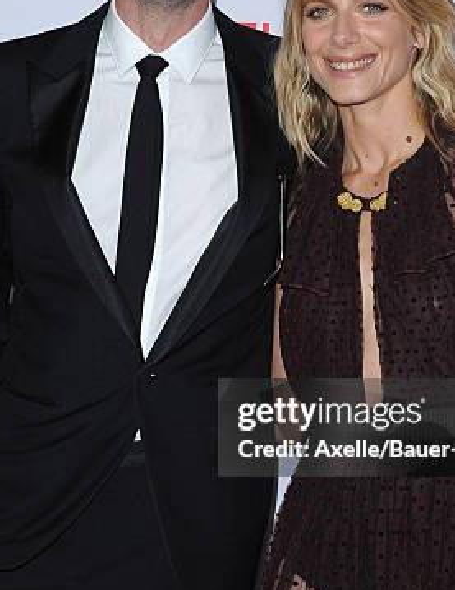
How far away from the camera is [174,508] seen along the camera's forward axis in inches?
90.4

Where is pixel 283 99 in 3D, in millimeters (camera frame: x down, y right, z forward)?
(-368, 105, 2463)

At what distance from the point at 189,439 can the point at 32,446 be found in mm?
287

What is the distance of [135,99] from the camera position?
2.36 m

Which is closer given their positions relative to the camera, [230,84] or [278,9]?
[230,84]

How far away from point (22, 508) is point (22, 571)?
0.12 m

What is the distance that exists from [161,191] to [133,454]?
0.46 m

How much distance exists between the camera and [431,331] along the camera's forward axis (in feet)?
7.13

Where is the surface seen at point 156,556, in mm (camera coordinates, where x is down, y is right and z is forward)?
(459, -124, 2323)

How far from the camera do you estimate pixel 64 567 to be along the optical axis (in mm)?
2351

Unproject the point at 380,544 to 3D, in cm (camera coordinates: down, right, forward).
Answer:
(42, 26, 221)

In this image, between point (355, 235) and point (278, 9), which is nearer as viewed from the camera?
point (355, 235)

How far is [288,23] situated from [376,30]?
0.21 m

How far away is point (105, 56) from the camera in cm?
244

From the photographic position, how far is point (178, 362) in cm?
226

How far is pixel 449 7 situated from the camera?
7.52 feet

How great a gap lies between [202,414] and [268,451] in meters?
0.24

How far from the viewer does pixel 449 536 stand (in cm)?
219

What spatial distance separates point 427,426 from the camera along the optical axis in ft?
7.34

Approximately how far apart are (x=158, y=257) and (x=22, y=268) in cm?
25

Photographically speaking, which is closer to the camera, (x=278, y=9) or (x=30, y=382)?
(x=30, y=382)
